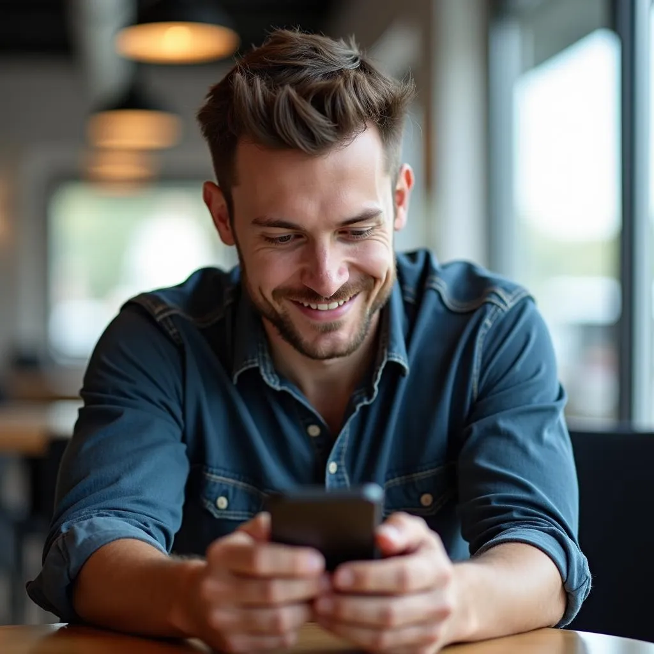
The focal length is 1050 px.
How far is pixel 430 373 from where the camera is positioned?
5.44ft

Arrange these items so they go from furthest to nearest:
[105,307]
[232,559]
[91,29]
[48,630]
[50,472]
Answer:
1. [105,307]
2. [91,29]
3. [50,472]
4. [48,630]
5. [232,559]

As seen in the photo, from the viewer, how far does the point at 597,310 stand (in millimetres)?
4133

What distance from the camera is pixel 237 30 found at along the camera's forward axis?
912 centimetres

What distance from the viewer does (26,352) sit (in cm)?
974

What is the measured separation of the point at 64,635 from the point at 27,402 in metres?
4.70

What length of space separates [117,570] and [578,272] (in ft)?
10.9

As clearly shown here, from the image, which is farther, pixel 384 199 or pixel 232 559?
pixel 384 199

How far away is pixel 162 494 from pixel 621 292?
2679 mm

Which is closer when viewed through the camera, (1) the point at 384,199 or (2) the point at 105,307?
(1) the point at 384,199

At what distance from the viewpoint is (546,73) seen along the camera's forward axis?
4.74 m

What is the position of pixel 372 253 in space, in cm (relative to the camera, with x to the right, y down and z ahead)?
(7, -11, 151)

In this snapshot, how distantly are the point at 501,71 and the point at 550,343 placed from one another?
12.9ft

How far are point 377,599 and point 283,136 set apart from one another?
69 centimetres

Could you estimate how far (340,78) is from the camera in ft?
4.97

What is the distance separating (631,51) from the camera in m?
3.74

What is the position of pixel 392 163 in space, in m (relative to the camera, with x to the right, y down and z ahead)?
(0.10, -0.24, 1.57)

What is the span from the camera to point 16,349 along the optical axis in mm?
9891

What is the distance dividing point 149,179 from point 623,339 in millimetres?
6681

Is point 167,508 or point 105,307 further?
point 105,307

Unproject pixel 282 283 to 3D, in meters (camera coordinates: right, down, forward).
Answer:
(-0.06, -0.06, 1.53)

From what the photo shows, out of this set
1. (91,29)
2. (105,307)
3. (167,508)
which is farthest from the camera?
(105,307)

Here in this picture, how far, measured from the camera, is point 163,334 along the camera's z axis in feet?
5.44
